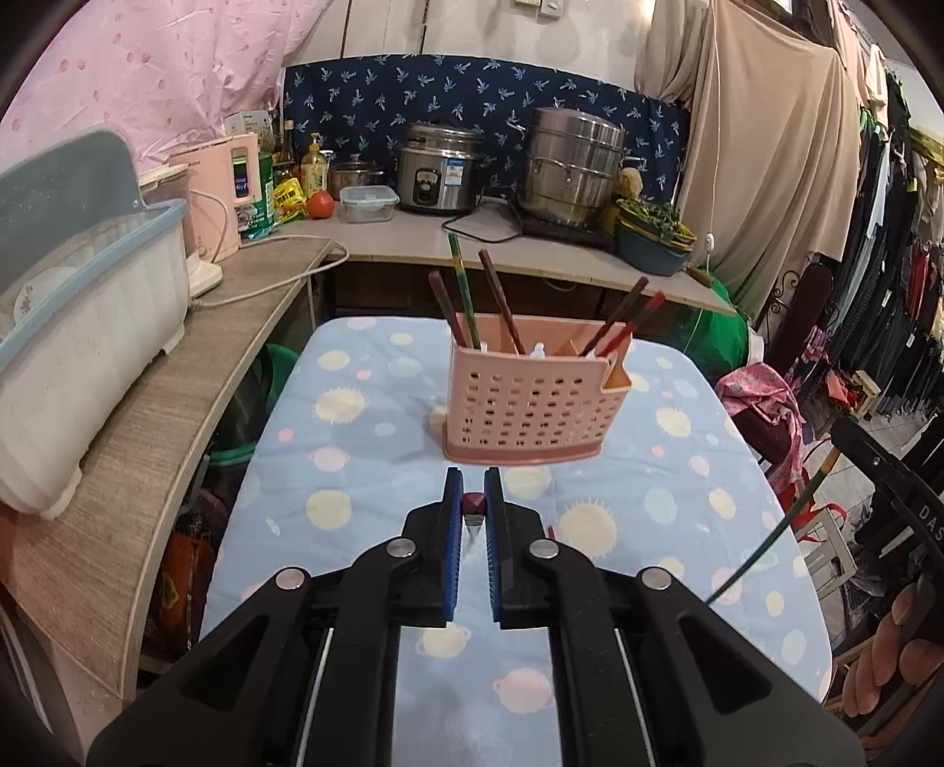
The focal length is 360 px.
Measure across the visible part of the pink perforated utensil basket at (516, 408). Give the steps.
Actual size ≈ 15.7 cm
Opposite edges: (533, 464), (541, 317)
Apparent size = √((541 - 533)² + (464 - 317)²) = 147 px
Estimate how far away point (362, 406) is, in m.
0.425
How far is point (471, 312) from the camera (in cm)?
32.7
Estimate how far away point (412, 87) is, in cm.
87.4
